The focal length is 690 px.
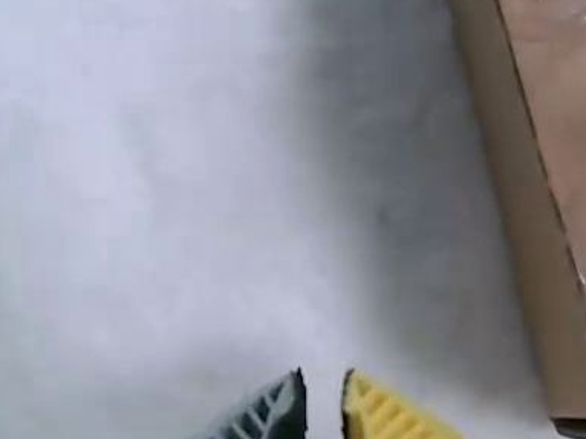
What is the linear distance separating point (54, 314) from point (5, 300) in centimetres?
1.3

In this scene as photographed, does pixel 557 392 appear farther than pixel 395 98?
No

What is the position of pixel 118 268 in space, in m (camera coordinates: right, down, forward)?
(-0.042, 0.012, 0.172)

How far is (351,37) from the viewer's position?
0.18m

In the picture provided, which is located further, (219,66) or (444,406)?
(219,66)

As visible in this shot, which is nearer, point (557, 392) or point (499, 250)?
point (557, 392)

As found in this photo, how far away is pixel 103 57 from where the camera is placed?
0.618 feet

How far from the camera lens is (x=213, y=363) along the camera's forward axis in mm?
163

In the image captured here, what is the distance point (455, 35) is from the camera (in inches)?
7.01

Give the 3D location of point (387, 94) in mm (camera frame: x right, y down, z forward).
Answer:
(24, -32, 176)

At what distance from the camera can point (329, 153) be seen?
17.3cm

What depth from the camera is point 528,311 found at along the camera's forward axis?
0.489 feet

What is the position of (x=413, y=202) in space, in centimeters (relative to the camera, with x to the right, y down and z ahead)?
(3.0, -0.4, 16.7)

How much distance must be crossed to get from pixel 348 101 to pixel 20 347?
0.10 meters

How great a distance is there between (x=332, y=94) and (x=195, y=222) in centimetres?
4.8

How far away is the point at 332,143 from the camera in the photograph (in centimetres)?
17.4

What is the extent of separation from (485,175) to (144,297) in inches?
3.47

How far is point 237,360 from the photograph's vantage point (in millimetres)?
162

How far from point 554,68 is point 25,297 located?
5.52 inches

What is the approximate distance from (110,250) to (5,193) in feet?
0.10

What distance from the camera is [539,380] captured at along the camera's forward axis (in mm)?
153
